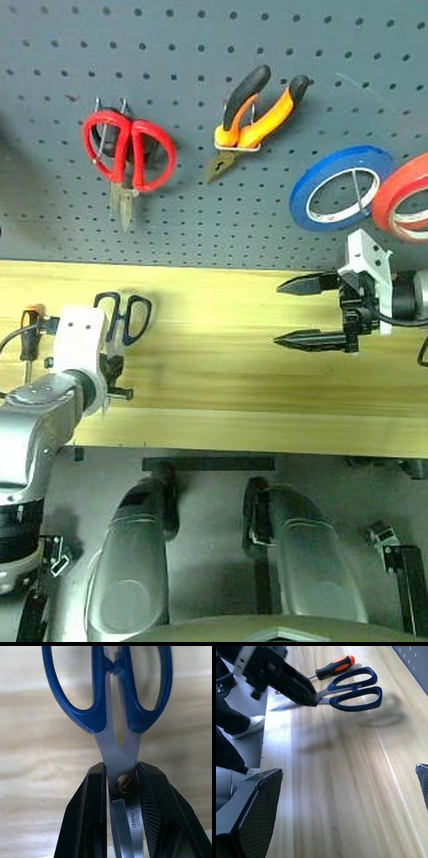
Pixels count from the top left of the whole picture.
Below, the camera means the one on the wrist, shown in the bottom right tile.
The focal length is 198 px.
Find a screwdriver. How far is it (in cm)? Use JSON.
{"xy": [333, 667], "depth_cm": 40.8}
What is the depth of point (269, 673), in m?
0.263
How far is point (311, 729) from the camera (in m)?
0.332
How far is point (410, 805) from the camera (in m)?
0.222
